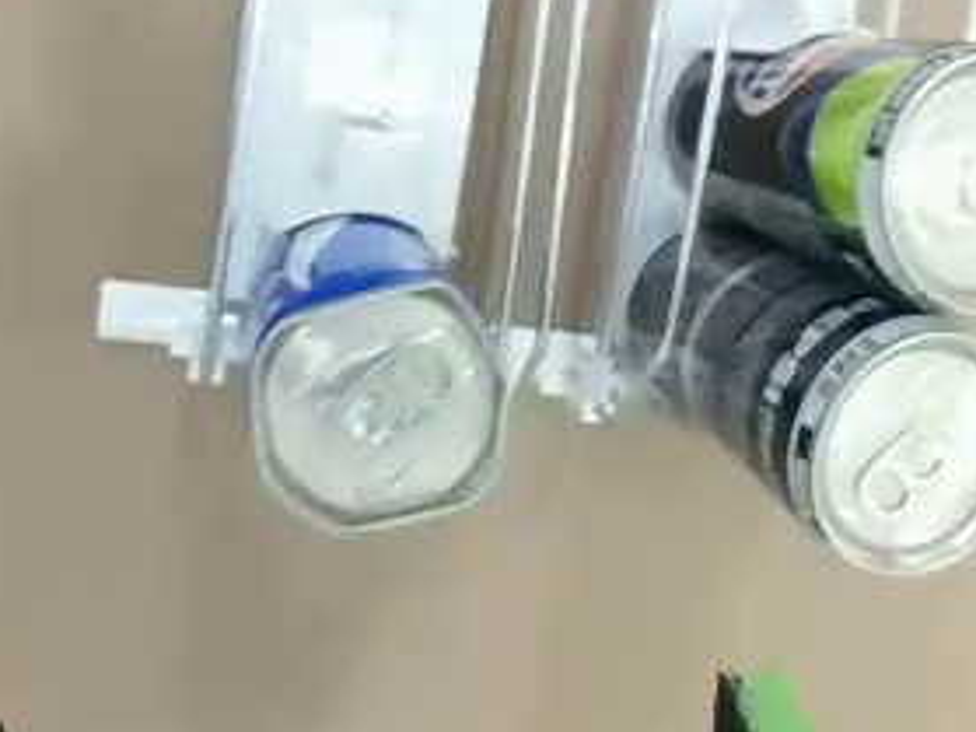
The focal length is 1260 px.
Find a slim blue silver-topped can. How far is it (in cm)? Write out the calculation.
Location: (379, 397)
Edge pixels: (253, 369), (501, 369)
Size in pixels = 501 - 253 = 248 px
Actual size ≈ 4.7 cm
Depth = focal length * actual size / size in pixels = 1260 * 4.7 / 248 = 23.9 cm
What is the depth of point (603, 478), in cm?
40.3
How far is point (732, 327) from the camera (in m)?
0.30
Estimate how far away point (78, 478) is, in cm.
39.0
